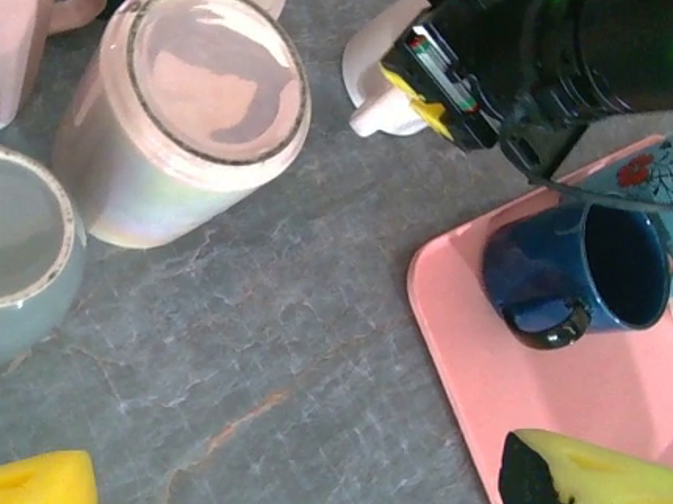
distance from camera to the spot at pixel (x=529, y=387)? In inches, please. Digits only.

17.7

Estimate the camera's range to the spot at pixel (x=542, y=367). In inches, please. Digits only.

18.1

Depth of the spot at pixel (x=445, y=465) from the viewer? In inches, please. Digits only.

15.6

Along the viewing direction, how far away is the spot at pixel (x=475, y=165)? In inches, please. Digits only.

18.4

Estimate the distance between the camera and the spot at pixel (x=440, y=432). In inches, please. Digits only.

15.7

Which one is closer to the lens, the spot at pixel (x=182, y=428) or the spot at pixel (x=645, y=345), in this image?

spot at pixel (x=182, y=428)

